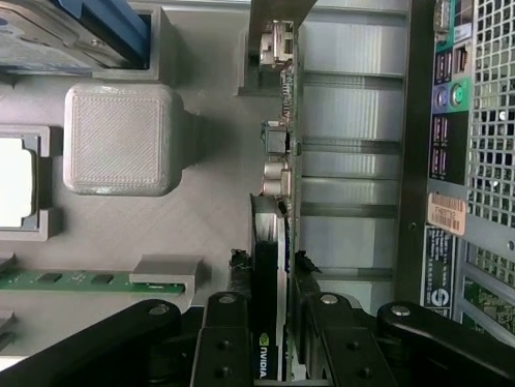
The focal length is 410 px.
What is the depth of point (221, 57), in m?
0.244
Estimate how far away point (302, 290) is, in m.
0.122
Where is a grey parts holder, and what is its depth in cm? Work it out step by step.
Location: (126, 136)
Edges: (125, 194), (128, 83)
Apparent size = sqrt((128 - 125)^2 + (194 - 83)^2) = 111 px
Physical size: about 2.8 cm
Depth = focal length * physical size / apparent size = 410 * 2.8 / 111 = 10.3 cm
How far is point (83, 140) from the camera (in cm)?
10.2
